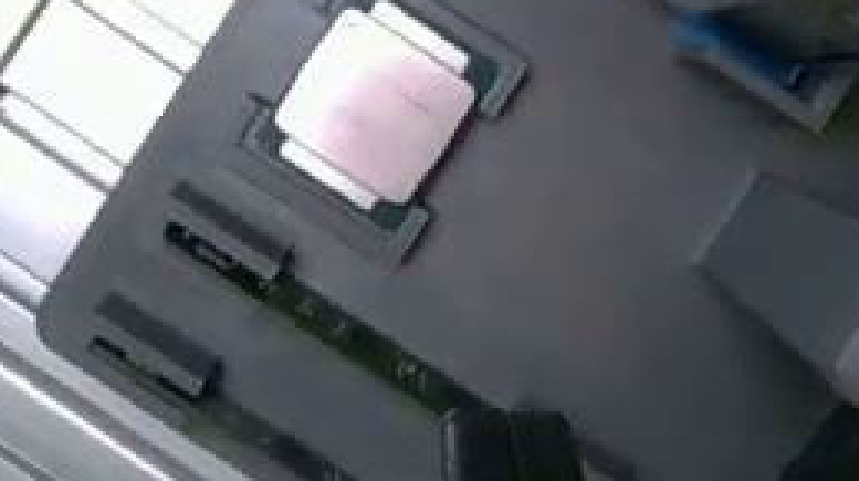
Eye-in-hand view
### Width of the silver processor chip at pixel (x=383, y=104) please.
Approx. 4.1 cm

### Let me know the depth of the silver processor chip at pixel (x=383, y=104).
Approx. 34.0 cm

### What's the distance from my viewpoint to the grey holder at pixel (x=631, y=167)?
Approx. 35.3 cm

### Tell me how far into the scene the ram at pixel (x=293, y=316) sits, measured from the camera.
Approx. 33.8 cm

